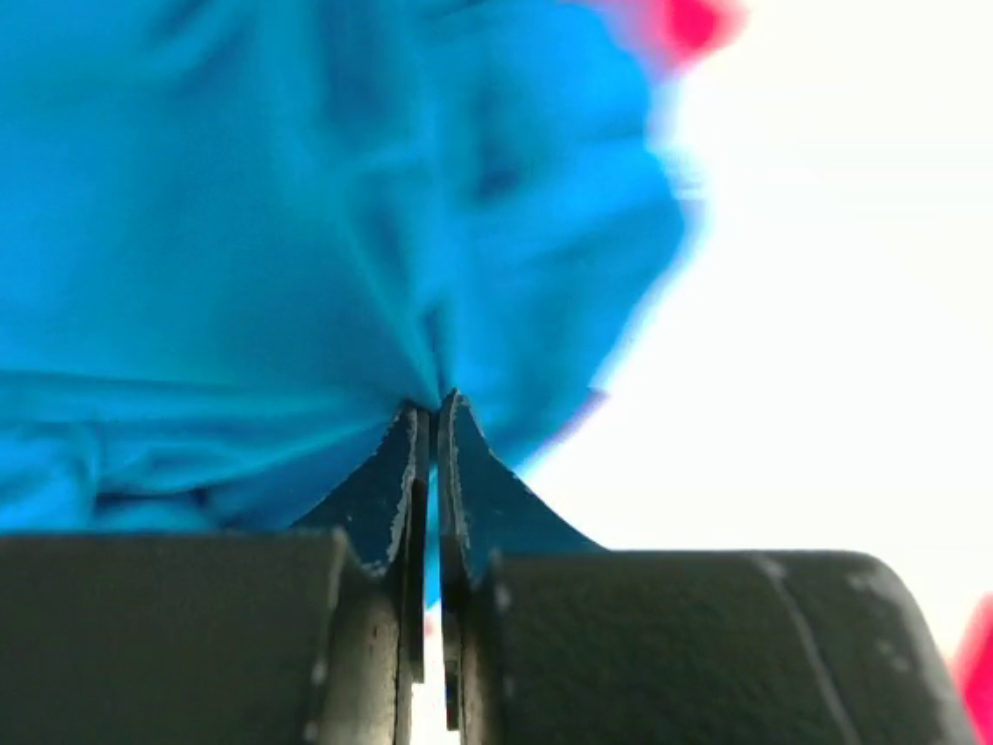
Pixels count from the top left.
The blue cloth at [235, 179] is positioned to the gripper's left.
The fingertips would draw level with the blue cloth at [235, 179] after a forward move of 2.5 inches.
